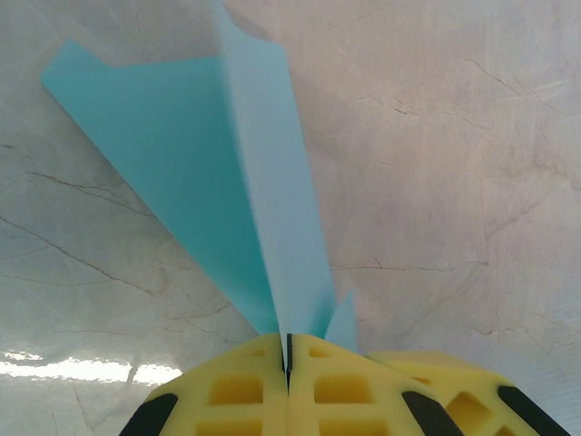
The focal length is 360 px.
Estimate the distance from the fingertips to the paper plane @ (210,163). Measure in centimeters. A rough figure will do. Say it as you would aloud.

Eight centimetres

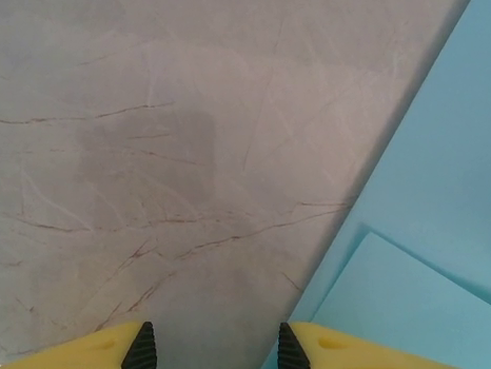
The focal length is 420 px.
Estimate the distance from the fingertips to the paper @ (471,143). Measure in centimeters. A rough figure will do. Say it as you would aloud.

Eight centimetres

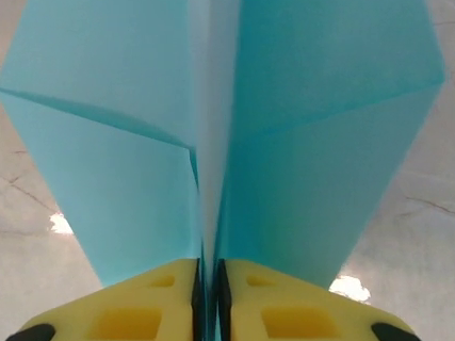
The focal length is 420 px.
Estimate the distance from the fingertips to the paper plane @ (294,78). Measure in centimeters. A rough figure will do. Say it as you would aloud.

Five centimetres

